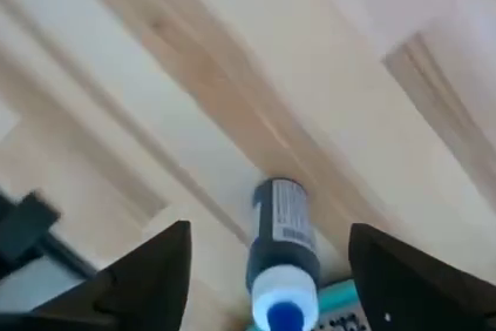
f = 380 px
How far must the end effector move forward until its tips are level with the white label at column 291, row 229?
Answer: 6.4 cm
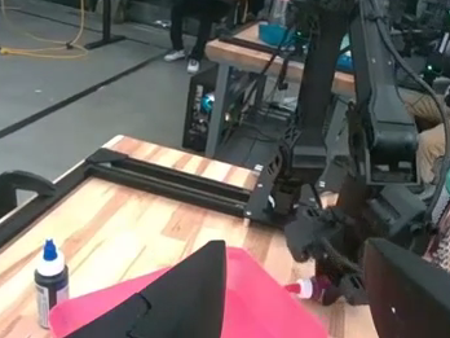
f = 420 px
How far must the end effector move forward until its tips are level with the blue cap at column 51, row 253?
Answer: 30.3 cm
